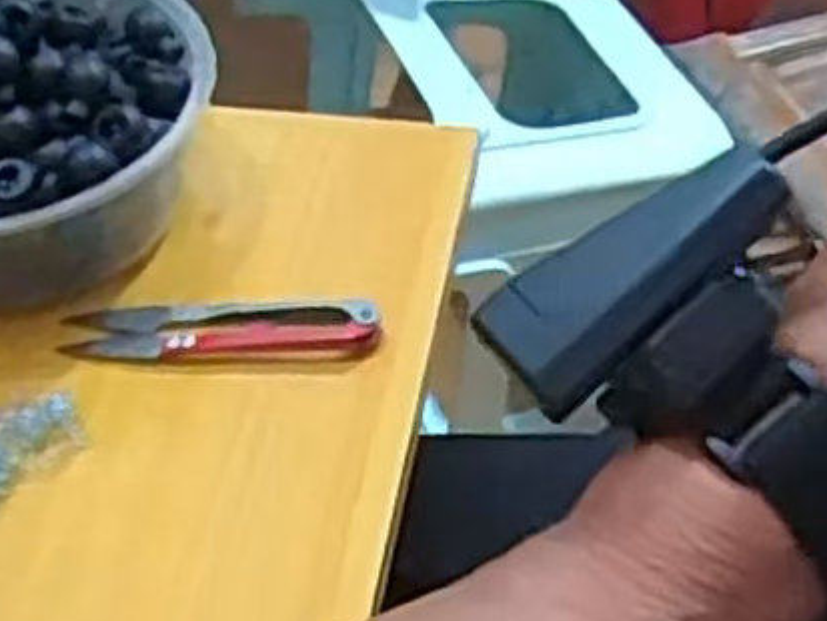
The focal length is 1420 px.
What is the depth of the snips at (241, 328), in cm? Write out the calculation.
Edges: (68, 336), (382, 330)
Physical span ≈ 10.0 cm
Apparent span = √((382 - 68)² + (336 - 330)²) = 314 px
Depth = focal length · physical span / apparent span = 1420 · 10.0 / 314 = 45.2 cm
